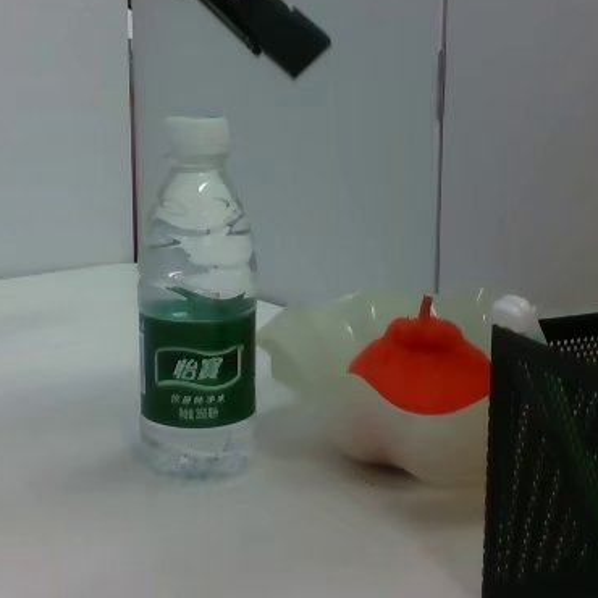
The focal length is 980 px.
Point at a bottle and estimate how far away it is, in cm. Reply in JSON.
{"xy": [199, 309], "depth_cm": 47.1}
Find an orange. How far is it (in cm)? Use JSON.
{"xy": [425, 364], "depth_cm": 49.5}
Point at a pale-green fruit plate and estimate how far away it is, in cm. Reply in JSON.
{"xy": [328, 346], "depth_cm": 59.2}
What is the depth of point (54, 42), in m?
0.945
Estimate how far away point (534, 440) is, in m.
0.340
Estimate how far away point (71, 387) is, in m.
0.631
